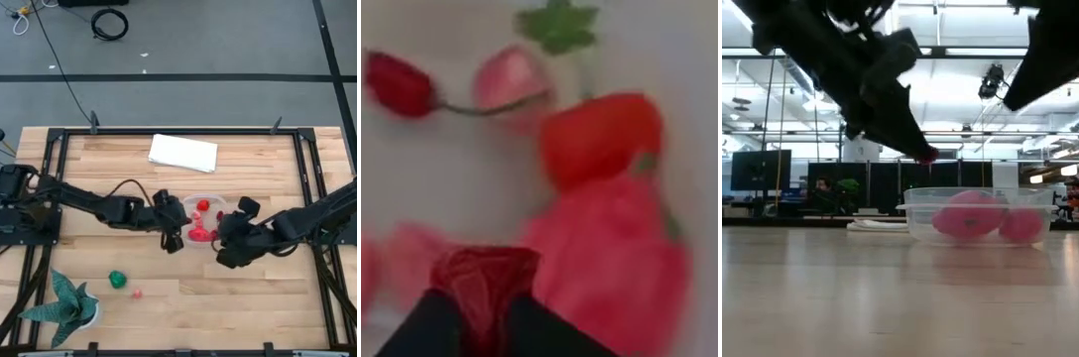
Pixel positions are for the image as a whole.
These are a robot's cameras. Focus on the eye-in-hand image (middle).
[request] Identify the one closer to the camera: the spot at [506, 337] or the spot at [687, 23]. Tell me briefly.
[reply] The nearer one is the spot at [506, 337].
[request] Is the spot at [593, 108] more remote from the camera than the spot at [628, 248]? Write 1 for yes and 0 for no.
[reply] 1
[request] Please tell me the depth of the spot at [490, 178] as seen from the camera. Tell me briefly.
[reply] Maybe 23.0 centimeters.
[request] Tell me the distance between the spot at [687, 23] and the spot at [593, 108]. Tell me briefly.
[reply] roughly 9.2 centimeters
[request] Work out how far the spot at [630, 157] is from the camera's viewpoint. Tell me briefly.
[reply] 20.4 centimeters or so.
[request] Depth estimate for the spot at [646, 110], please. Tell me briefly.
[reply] Close to 21.4 centimeters.
